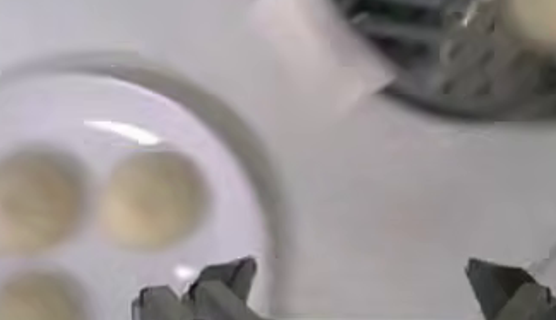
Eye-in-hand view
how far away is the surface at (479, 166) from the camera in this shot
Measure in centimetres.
52.4
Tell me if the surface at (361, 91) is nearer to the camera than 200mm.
no
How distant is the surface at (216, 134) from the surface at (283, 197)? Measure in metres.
0.081
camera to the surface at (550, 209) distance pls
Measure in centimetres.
53.4
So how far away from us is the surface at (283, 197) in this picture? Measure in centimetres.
50.8
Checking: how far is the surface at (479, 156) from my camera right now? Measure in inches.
20.6
